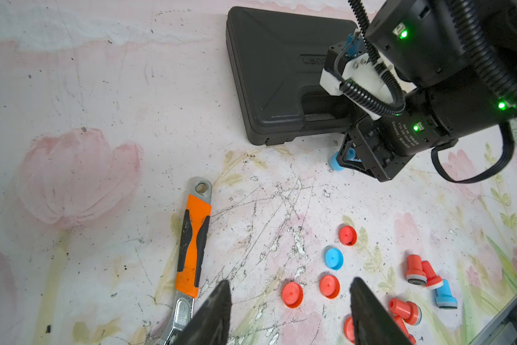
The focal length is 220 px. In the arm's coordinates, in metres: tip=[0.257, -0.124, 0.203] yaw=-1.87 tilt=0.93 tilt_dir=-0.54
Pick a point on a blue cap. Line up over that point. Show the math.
Blue cap: at (333, 257)
Spot straight below the gripper: (241, 280)
Offset right in the picture: about 0.124 m
Offset up in the picture: about 0.026 m
Picture right, in the arm's axes = (cos(yaw), sin(yaw)) = (cos(-1.87), sin(-1.87)) = (-0.295, -0.956)
Picture up, in the arm's axes = (-sin(yaw), cos(yaw)) = (0.956, -0.295)
Move = offset right * picture right + offset up * picture up = 0.124 * (-0.295, -0.956) + 0.026 * (0.956, -0.295) = (-0.012, -0.126) m
Goal = tip + move = (0.257, -0.124) + (-0.012, -0.126) = (0.245, -0.250) m
Distance to move = sqrt((-0.012)^2 + (-0.126)^2) = 0.127 m
Lined up before moving (within 0.02 m)? 0.127 >= 0.02, so no
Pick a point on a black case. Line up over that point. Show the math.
Black case: at (279, 44)
Spot straight below the gripper: (241, 280)
Offset right in the picture: about 0.019 m
Offset up in the picture: about 0.285 m
Picture right, in the arm's axes = (cos(yaw), sin(yaw)) = (cos(-1.87), sin(-1.87)) = (-0.295, -0.956)
Picture up, in the arm's axes = (-sin(yaw), cos(yaw)) = (0.956, -0.295)
Move = offset right * picture right + offset up * picture up = 0.019 * (-0.295, -0.956) + 0.285 * (0.956, -0.295) = (0.267, -0.102) m
Goal = tip + move = (0.257, -0.124) + (0.267, -0.102) = (0.524, -0.226) m
Distance to move = sqrt(0.267^2 + (-0.102)^2) = 0.286 m
Lined up before moving (within 0.02 m)? 0.286 >= 0.02, so no
